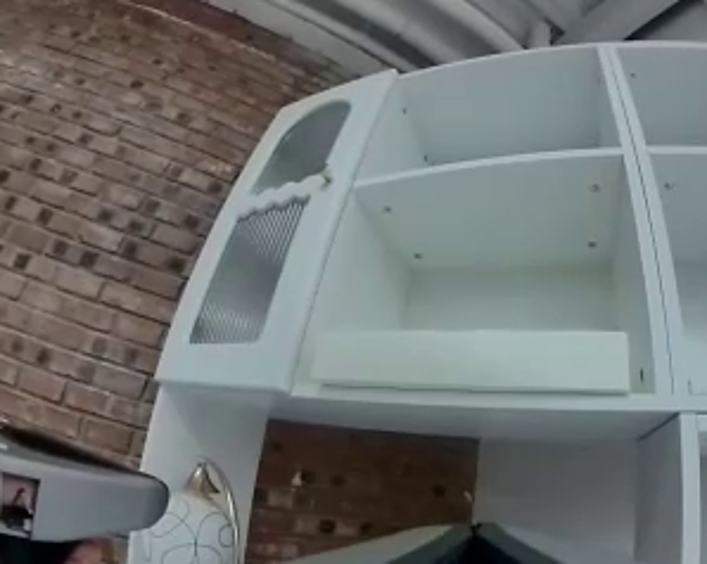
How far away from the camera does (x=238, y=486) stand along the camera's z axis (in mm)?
613

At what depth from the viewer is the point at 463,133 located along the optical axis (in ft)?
2.431

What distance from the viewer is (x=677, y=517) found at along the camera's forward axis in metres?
0.158

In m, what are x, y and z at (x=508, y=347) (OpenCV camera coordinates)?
(0.134, 0.055, 0.287)

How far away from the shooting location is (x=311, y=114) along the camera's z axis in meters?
0.749

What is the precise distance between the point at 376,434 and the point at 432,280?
0.446 meters

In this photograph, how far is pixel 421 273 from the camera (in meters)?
0.708

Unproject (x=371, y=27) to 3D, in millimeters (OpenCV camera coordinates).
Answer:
(9, -884, 1177)

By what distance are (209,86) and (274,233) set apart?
80.7cm

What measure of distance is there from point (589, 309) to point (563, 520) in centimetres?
52.9

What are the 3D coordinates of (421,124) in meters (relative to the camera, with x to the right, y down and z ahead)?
(0.130, -0.345, 0.762)

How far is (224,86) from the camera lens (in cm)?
111.1

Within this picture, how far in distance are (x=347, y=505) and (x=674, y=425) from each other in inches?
30.34

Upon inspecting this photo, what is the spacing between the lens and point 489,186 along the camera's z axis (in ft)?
1.533

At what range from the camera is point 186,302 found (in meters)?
0.603

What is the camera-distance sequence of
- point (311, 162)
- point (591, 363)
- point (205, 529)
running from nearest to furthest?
point (591, 363) → point (205, 529) → point (311, 162)

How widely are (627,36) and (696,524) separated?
1540 millimetres

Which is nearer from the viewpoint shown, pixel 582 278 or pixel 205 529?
pixel 205 529

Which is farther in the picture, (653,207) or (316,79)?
(316,79)

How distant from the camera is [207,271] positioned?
0.616 m

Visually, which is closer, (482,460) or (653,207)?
(653,207)

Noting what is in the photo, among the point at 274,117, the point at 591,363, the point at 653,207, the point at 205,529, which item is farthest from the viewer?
the point at 274,117

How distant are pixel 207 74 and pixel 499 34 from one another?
0.906 metres
